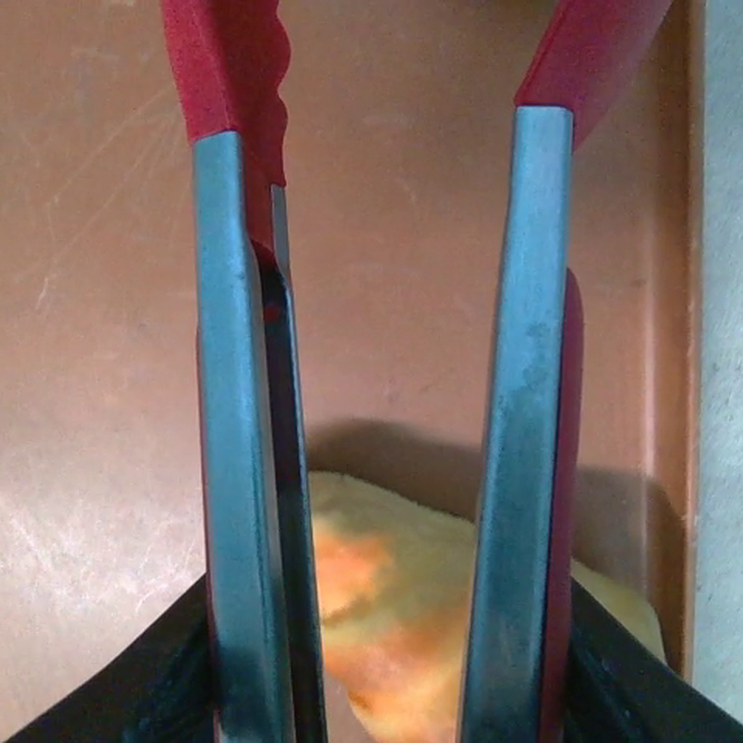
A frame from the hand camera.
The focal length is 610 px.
1. left or right: which way should the wooden board at (42, 527) move to be centred horizontally in the shot?
right
2. Say whether the croissant at (393, 558) is within 2 centimeters of the line the gripper points along.
Nope.
3. do the fingertips undershoot the croissant at (393, 558) when the gripper goes 8.2 centimeters forward?
Nope.
